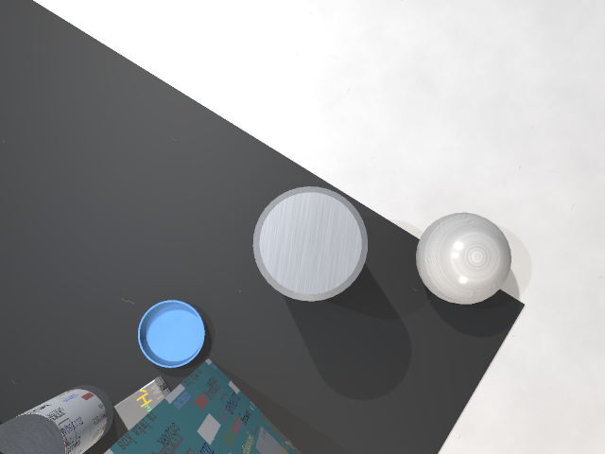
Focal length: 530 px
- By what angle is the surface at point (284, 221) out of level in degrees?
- 0 deg
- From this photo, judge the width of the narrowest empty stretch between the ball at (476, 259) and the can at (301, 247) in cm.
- 4.6 centimeters
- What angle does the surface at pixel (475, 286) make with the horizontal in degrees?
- 37 deg
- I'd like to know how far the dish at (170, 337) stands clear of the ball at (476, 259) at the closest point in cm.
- 16.6 centimeters
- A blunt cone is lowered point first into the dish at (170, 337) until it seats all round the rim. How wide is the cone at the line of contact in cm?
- 4.8 centimeters
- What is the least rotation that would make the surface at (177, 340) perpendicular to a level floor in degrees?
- 90 deg
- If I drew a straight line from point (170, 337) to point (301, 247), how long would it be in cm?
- 16.9 centimeters
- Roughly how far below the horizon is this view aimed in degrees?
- 85 deg
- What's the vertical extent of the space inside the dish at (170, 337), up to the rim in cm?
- 1.1 centimeters
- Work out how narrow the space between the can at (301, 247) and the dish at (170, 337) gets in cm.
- 6.3 centimeters
